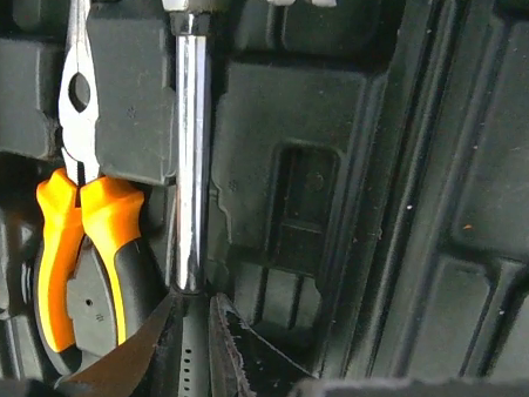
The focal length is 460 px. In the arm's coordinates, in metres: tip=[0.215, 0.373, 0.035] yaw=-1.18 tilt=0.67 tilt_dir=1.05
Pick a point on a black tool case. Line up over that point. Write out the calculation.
Black tool case: at (390, 199)
Spot straight below the gripper: (218, 282)
Offset right in the image ≈ 0.054 m
Offset up in the image ≈ 0.041 m
Image right, in the arm's axes = (cos(yaw), sin(yaw)) = (cos(-1.18), sin(-1.18)) = (0.381, -0.925)
Image up, in the arm's axes = (-sin(yaw), cos(yaw)) = (0.925, 0.381)
Move = offset right × image right + offset up × image up = 0.054 × (0.381, -0.925) + 0.041 × (0.925, 0.381) = (0.058, -0.034) m
Target = tip + move = (0.215, 0.373) + (0.058, -0.034) = (0.273, 0.339) m
Distance to move = √(0.058² + (-0.034)²) = 0.067 m
Lined up to begin with (within 0.02 m)? 0.067 ≥ 0.02, so no
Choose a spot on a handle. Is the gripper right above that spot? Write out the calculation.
Handle: at (61, 234)
Spot straight below the gripper: (218, 282)
Offset right in the image ≈ -0.058 m
Offset up in the image ≈ 0.015 m
Image right, in the arm's axes = (cos(yaw), sin(yaw)) = (cos(-1.18), sin(-1.18)) = (0.381, -0.925)
Image up, in the arm's axes = (-sin(yaw), cos(yaw)) = (0.925, 0.381)
Move = offset right × image right + offset up × image up = -0.058 × (0.381, -0.925) + 0.015 × (0.925, 0.381) = (-0.008, 0.059) m
Target = tip + move = (0.215, 0.373) + (-0.008, 0.059) = (0.207, 0.432) m
Distance to move = √((-0.008)² + 0.059²) = 0.060 m
Lined up (within 0.02 m)? 0.060 ≥ 0.02, so no
